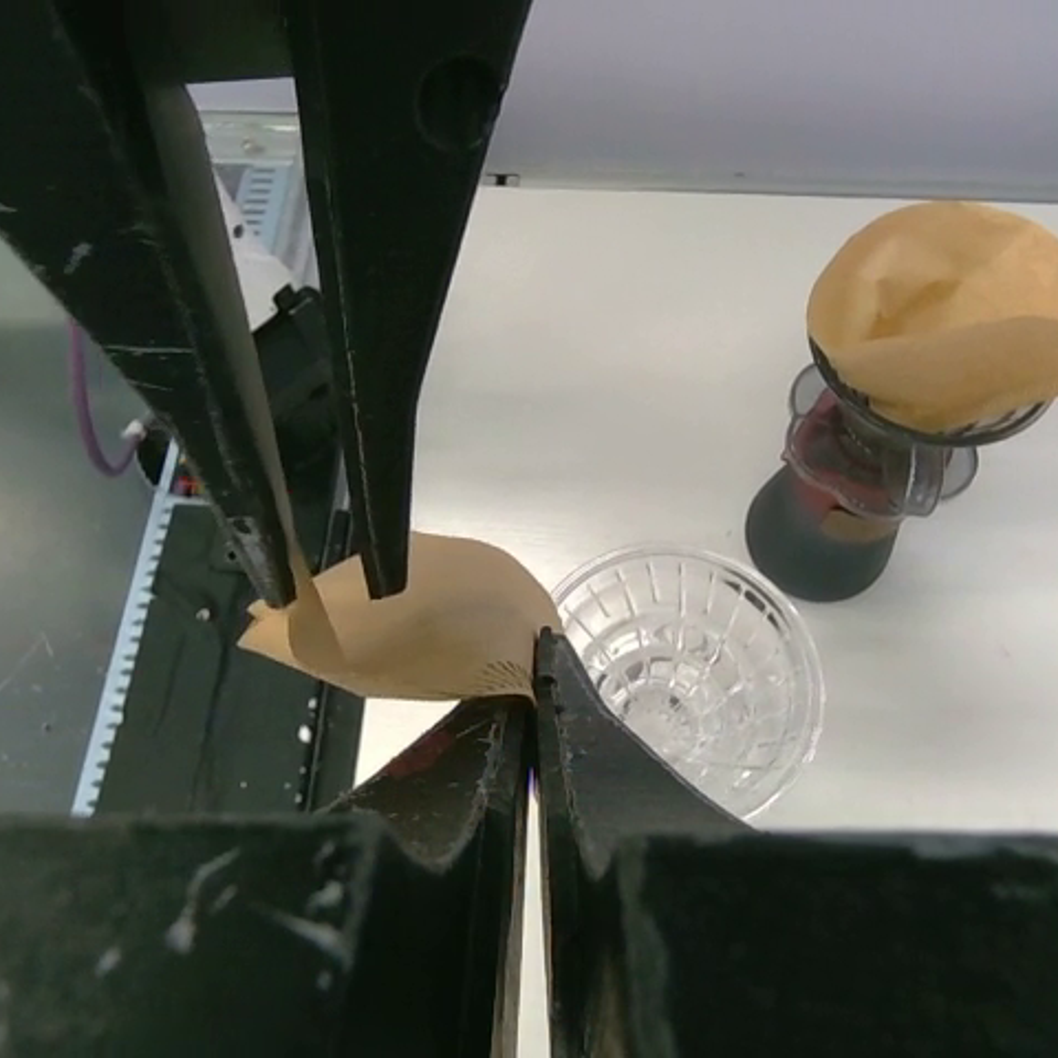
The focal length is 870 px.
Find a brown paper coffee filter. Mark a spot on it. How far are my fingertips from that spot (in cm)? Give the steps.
Where the fingertips would meet: at (535, 653), depth ≈ 14.9 cm
Brown paper coffee filter: at (937, 362), depth ≈ 33.4 cm
Forward = object depth − fingertip depth = 33.4 − 14.9 = 18.5 cm
Right of the fingertips ≈ 15.1 cm
Down from the fingertips ≈ -8.8 cm
Straight-line distance = √(forward² + right² + down²) = √(18.5² + 15.1² + (-8.8)²) = 25.4 cm
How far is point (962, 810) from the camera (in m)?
0.48
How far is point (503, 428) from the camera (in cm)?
59.1
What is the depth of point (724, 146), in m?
0.72
